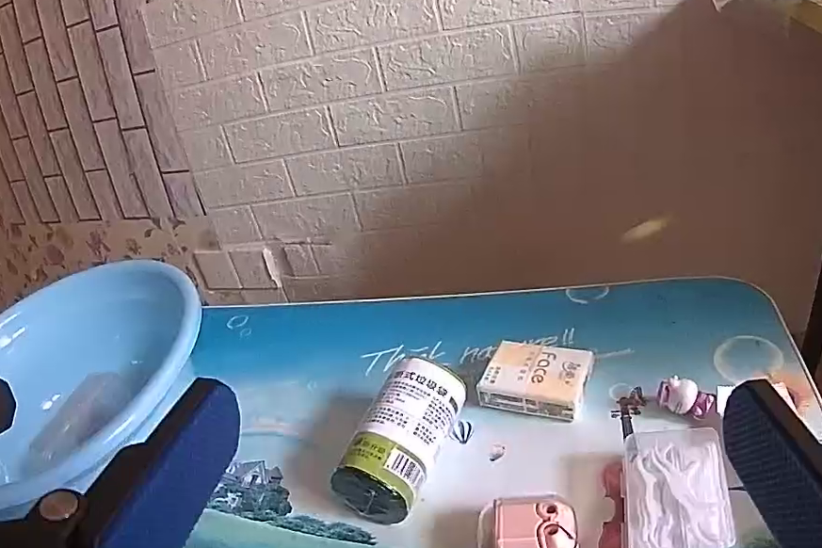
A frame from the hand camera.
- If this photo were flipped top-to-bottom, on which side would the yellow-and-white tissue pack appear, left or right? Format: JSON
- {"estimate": "right"}
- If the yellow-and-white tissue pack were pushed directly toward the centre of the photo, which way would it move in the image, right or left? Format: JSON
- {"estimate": "left"}
